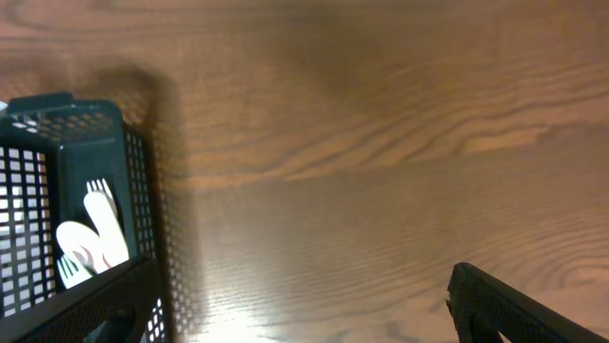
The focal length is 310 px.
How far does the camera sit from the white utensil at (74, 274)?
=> The camera is 31.2cm from the white utensil at (74, 274).
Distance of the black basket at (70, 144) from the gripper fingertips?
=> The black basket is 36.9cm away.
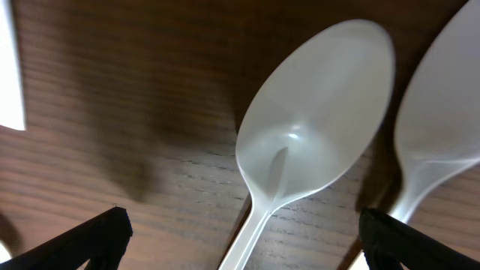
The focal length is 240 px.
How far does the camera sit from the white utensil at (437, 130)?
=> The camera is 8.1cm from the white utensil at (437, 130).
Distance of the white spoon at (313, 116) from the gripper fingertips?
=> The white spoon at (313, 116) is 5.0cm away.
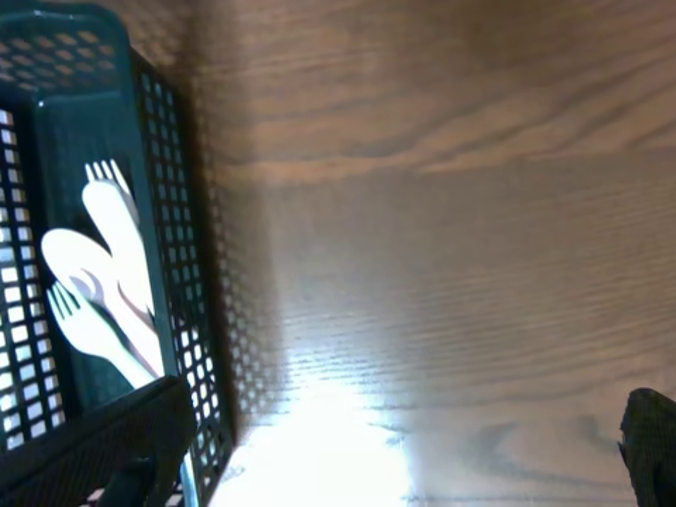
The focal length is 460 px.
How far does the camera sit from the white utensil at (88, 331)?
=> The camera is 28.6cm from the white utensil at (88, 331).
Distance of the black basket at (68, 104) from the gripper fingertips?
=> The black basket is 33.3cm away.
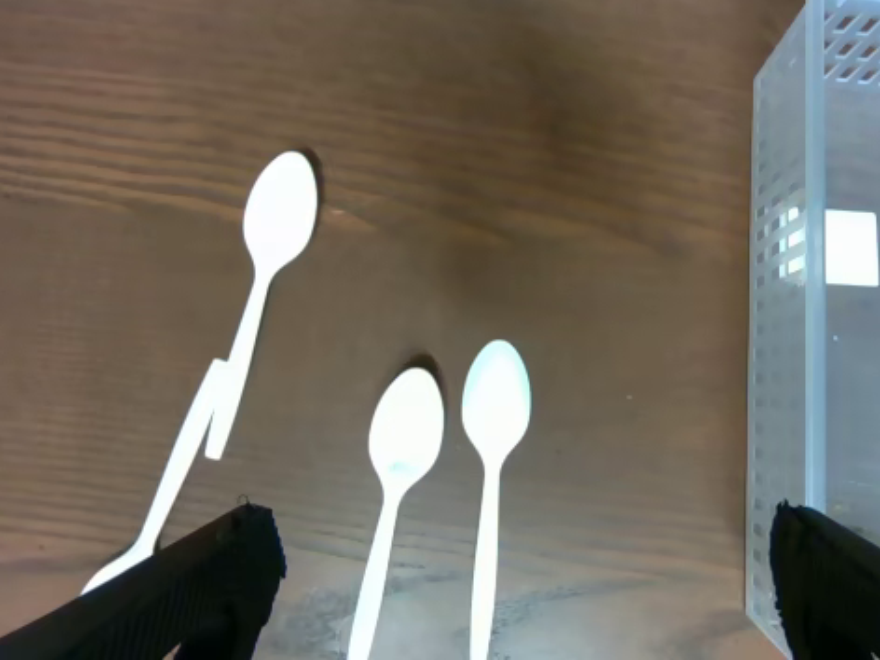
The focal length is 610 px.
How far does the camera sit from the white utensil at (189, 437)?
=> The camera is 32.0cm from the white utensil at (189, 437).
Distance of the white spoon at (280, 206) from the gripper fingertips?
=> The white spoon at (280, 206) is 28.5cm away.
